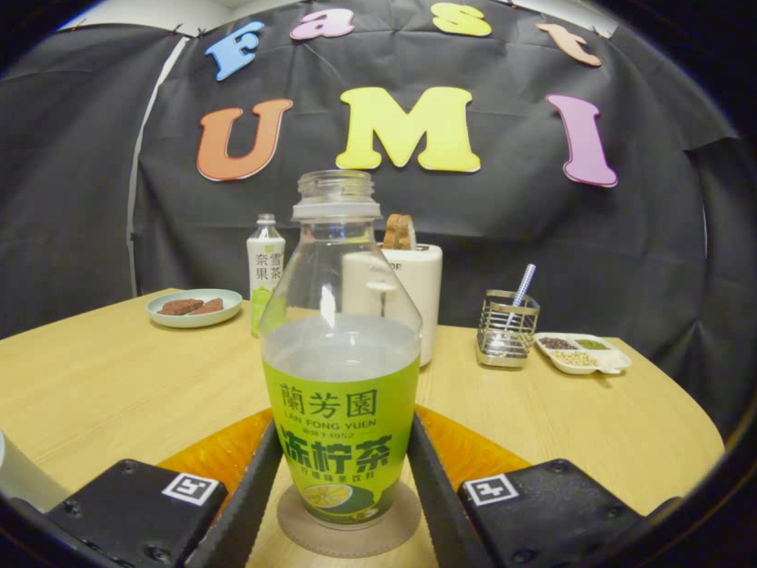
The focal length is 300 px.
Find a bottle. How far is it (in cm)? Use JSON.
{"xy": [343, 321], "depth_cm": 9.1}
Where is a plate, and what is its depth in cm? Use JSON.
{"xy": [200, 294], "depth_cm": 64.2}
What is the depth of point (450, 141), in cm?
53.5
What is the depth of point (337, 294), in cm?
9.4
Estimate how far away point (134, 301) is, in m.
0.677
